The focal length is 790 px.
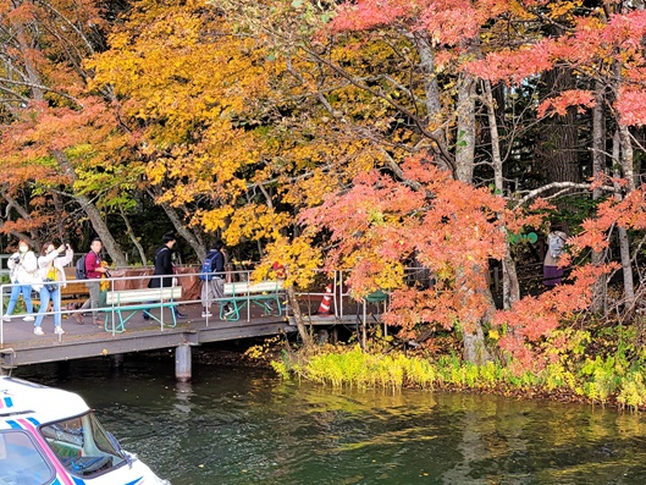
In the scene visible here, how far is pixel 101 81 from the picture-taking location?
19.0 m

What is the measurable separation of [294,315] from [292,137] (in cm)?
448

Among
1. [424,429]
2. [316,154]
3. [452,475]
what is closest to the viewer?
[452,475]

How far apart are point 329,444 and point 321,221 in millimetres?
3876

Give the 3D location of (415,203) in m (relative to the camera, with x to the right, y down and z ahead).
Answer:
(1.70, -0.72, 14.40)

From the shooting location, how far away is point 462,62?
1353 centimetres

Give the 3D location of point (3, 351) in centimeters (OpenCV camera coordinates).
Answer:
(-589, 200, 1451)

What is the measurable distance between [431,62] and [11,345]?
998 centimetres

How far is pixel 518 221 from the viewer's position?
14792 mm

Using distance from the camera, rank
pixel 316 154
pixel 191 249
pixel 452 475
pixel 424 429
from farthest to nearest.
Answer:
pixel 191 249 → pixel 316 154 → pixel 424 429 → pixel 452 475

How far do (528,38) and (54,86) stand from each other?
13452 millimetres

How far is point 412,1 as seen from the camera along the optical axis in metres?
13.0

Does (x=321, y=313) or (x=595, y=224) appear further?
(x=321, y=313)

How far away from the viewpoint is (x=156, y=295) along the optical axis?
58.0 feet

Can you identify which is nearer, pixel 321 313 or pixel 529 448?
pixel 529 448

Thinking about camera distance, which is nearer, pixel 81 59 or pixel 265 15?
pixel 265 15

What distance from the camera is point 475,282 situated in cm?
1549

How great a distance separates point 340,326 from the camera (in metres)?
20.3

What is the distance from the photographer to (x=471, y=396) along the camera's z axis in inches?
609

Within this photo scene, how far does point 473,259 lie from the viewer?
13271 millimetres

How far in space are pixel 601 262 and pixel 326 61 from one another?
6910 millimetres

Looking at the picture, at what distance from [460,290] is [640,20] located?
6.23 meters

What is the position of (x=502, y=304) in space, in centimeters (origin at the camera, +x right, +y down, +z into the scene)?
(439, 152, 1919)
